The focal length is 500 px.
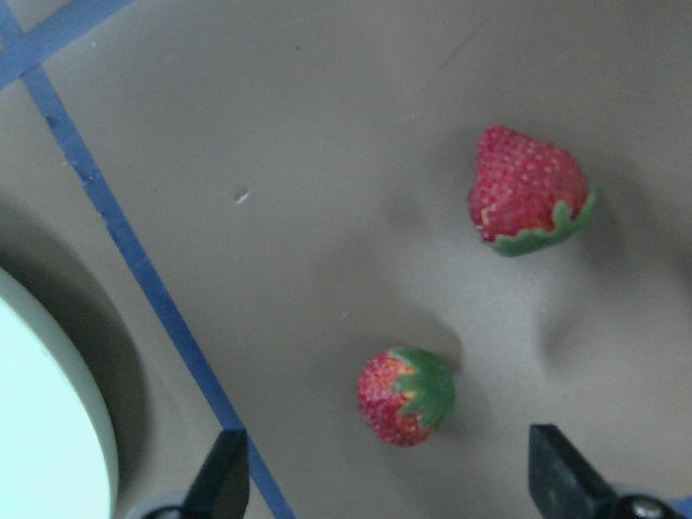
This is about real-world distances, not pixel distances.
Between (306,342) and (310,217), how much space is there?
4.8 centimetres

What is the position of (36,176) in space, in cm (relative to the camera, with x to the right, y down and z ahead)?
(-11.4, -3.1, 18.3)

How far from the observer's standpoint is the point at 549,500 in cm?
13.3

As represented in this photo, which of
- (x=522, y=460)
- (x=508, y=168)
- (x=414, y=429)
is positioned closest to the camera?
(x=508, y=168)

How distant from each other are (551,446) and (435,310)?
2.19 inches

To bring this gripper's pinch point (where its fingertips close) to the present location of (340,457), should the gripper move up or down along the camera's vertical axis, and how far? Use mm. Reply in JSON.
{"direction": "down", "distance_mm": 21}

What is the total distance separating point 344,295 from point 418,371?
37mm

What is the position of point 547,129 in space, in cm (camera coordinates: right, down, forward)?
(5.7, -3.8, 14.4)

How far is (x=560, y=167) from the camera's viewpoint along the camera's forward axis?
0.126 meters

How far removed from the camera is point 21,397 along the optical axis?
215 millimetres

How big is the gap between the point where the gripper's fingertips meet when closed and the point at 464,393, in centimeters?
3.7

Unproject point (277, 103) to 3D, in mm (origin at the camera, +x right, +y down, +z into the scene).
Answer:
(-22, -49, 157)

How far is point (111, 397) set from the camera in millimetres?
212

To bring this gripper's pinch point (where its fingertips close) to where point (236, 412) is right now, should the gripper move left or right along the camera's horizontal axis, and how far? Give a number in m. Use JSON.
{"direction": "left", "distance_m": 0.057}

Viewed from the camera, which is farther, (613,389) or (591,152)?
(613,389)

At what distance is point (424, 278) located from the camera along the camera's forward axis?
167 millimetres

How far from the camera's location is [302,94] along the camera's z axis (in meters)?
0.154

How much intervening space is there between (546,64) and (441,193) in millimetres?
46

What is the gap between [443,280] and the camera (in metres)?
0.166

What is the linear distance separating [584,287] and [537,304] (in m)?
0.015

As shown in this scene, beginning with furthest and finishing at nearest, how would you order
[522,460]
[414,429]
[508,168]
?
[522,460], [414,429], [508,168]

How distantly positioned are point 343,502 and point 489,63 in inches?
6.89

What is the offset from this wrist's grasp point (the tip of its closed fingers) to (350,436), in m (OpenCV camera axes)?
(-0.011, 0.011, 0.036)

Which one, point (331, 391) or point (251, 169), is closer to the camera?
point (251, 169)

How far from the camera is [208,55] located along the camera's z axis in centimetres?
15.6

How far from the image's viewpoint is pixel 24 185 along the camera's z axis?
186mm

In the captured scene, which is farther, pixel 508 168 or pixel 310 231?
pixel 310 231
